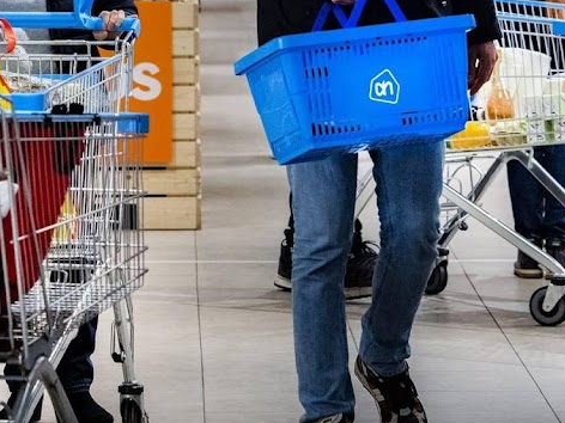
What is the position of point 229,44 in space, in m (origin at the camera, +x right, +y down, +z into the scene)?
(-0.44, -1.39, 14.42)

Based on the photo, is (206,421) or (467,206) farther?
(467,206)

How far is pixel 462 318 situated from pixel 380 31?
103 inches

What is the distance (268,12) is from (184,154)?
3471 mm

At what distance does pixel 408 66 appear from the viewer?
3858 mm

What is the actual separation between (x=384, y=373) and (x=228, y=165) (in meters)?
5.07

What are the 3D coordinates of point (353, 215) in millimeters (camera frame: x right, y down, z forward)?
(179, 10, 4368)

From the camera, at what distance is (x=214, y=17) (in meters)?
16.5

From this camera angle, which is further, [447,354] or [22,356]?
[447,354]

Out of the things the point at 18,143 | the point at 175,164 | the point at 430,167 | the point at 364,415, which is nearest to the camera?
the point at 18,143

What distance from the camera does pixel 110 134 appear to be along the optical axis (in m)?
3.71

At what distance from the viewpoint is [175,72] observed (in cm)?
778

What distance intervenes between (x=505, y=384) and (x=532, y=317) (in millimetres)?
838

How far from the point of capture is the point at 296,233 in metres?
4.33

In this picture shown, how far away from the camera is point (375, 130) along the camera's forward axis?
3.86 metres

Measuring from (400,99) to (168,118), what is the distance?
3964mm

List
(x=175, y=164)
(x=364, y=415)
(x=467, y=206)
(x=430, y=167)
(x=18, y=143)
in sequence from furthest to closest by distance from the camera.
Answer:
1. (x=175, y=164)
2. (x=467, y=206)
3. (x=364, y=415)
4. (x=430, y=167)
5. (x=18, y=143)

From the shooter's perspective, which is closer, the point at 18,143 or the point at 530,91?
the point at 18,143

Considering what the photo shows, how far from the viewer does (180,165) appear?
7.82 m

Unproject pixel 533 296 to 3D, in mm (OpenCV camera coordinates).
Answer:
(887, 302, 6196)

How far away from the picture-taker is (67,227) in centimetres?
390

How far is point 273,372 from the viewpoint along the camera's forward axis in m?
5.57

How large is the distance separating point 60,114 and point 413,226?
1159mm
